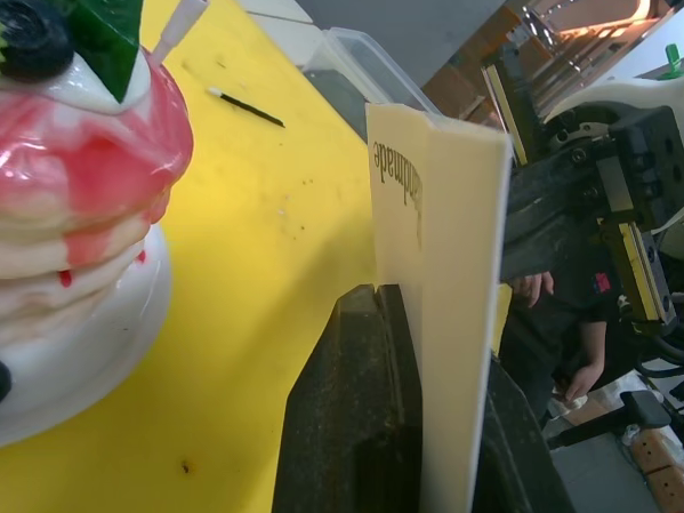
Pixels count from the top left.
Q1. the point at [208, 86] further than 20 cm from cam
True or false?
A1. true

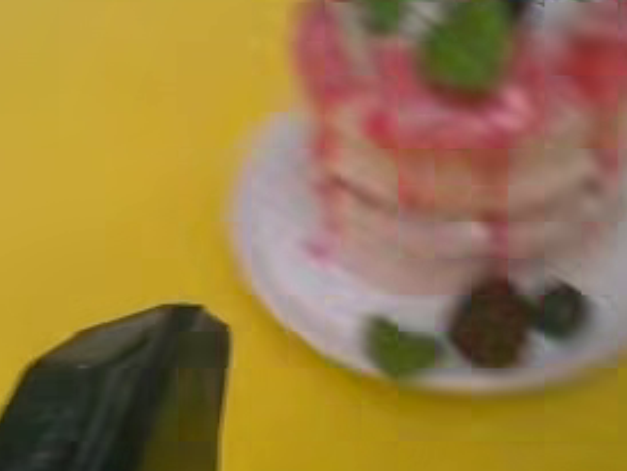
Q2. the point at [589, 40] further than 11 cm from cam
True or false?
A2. true

